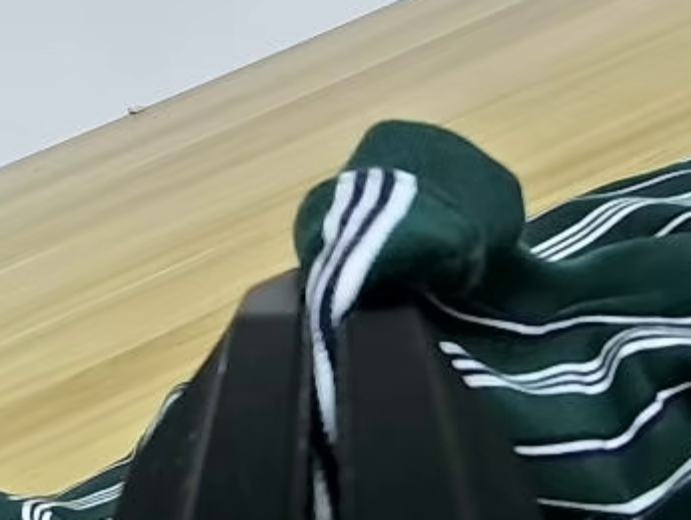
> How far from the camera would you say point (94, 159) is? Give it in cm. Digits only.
58.6
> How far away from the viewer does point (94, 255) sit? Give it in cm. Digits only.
40.3
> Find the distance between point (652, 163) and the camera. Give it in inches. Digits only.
11.8
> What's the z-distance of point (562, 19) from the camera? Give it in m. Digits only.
0.502
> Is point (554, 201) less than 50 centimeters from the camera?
Yes
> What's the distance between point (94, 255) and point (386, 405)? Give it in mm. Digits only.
381
